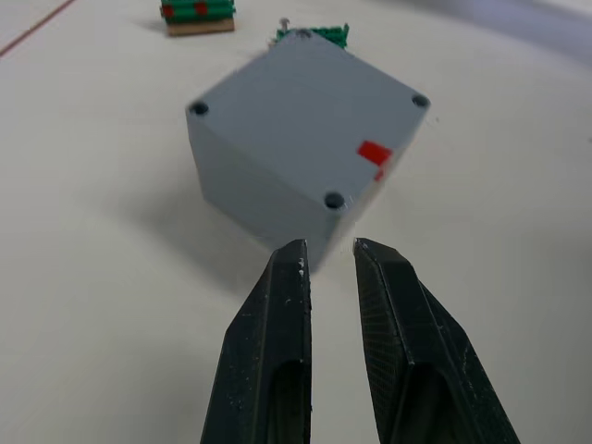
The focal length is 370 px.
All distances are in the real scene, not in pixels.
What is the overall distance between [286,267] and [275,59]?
4.55 inches

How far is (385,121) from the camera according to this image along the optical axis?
5.93 inches

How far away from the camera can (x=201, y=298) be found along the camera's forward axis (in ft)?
0.54

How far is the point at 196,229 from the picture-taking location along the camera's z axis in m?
0.18

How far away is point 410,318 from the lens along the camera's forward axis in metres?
0.06

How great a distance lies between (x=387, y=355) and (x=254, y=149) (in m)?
0.09

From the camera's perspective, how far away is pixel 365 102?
0.509 ft

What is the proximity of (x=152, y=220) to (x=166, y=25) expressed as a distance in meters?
0.16

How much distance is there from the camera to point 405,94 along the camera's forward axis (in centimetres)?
16.1

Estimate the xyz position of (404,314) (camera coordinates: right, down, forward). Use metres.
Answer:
(0.019, 0.016, 0.065)

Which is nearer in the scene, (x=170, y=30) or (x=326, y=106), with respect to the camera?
(x=326, y=106)

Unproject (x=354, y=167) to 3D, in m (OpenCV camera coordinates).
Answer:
(0.021, -0.020, 0.136)

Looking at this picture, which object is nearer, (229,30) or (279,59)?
(279,59)

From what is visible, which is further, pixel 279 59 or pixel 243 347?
pixel 279 59

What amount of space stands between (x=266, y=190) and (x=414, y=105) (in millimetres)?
75

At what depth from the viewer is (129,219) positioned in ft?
0.59

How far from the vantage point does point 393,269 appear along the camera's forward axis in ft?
0.25

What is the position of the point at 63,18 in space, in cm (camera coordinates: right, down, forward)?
(-15.7, -13.7, 24.3)

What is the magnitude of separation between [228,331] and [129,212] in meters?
0.14

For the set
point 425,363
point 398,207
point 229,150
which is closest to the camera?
point 425,363

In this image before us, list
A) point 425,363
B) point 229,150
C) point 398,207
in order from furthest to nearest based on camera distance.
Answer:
point 398,207 > point 229,150 > point 425,363

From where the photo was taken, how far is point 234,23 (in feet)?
0.86

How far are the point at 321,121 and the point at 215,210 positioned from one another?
73 millimetres
